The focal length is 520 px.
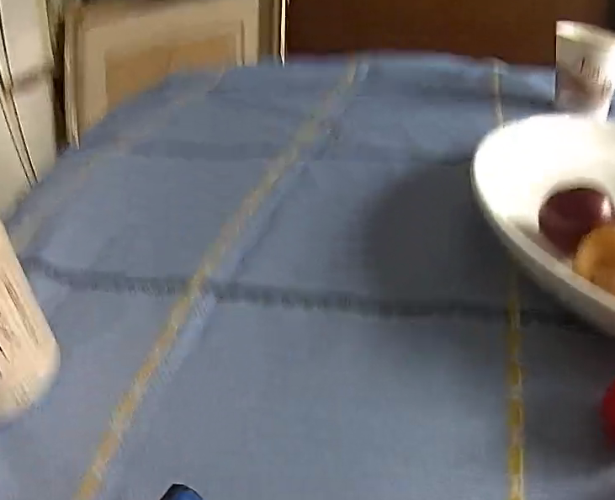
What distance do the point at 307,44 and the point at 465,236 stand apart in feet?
3.707

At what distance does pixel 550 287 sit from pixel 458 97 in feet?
1.106

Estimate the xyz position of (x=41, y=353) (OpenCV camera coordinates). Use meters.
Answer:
(-0.128, 0.042, 0.220)

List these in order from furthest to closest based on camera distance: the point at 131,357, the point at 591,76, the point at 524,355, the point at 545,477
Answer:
the point at 591,76 > the point at 131,357 > the point at 524,355 > the point at 545,477

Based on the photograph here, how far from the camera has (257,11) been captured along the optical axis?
3.976ft

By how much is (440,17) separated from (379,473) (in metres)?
1.239

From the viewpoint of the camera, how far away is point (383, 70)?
56.9 cm

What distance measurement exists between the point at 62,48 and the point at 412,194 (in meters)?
1.463

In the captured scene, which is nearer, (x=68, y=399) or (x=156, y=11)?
(x=68, y=399)

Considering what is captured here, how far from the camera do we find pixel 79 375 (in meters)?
0.226

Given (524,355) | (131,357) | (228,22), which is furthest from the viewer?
(228,22)

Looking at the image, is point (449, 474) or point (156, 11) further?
point (156, 11)

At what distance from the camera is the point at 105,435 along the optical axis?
0.196 m

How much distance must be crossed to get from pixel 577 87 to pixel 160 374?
0.429 metres

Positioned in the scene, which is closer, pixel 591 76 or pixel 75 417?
pixel 75 417

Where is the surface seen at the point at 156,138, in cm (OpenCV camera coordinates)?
(-13.7, -10.3, 44.8)

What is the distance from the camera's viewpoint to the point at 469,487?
6.19 inches

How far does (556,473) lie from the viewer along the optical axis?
0.155m

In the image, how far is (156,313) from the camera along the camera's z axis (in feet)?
0.835

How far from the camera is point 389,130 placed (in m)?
0.419

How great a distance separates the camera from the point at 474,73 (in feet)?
1.783

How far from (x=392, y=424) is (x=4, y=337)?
169mm

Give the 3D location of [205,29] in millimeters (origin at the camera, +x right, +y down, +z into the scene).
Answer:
(-283, -576, 1248)
